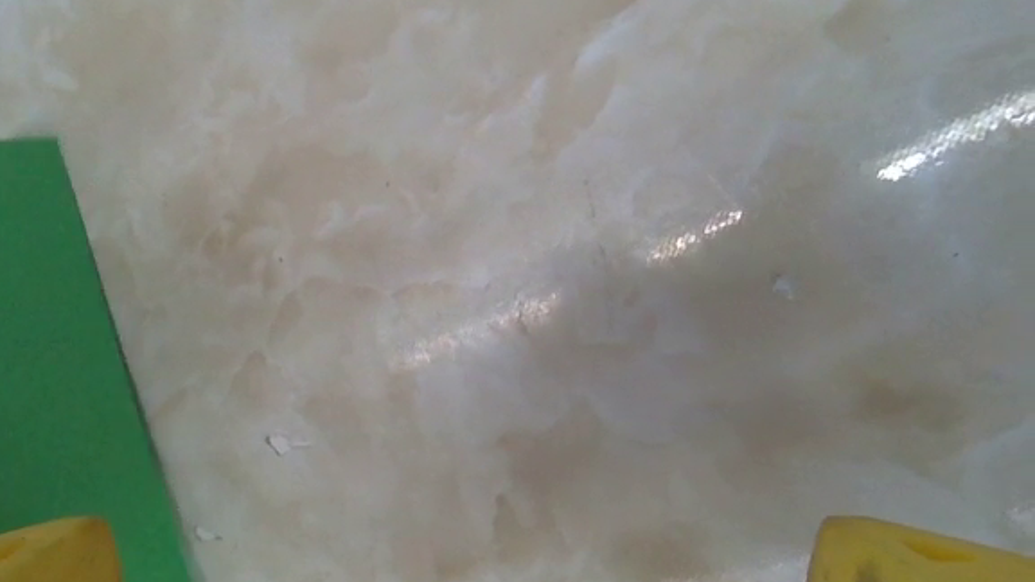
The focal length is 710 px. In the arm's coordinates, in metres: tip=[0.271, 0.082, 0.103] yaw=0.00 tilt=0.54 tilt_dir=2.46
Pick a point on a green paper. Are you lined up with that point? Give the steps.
Green paper: pixel (6, 376)
Spot straight below the gripper: (621, 382)
Offset right in the picture ≈ -0.184 m
Offset up in the picture ≈ -0.008 m
Picture right, in the arm's axes = (cos(yaw), sin(yaw)) = (cos(0.00), sin(0.00)) = (1.000, 0.000)
Picture up, in the arm's axes = (-sin(yaw), cos(yaw)) = (0.000, 1.000)
Move = offset right * picture right + offset up * picture up = -0.184 * (1.000, 0.000) + (-0.008) * (0.000, 1.000) = (-0.184, -0.008) m
Target = tip + move = (0.271, 0.082) + (-0.184, -0.008) = (0.087, 0.074) m
Length of the move = sqrt((-0.184)^2 + (-0.008)^2) = 0.184 m
Lined up (within 0.02 m)? 0.184 >= 0.02, so no
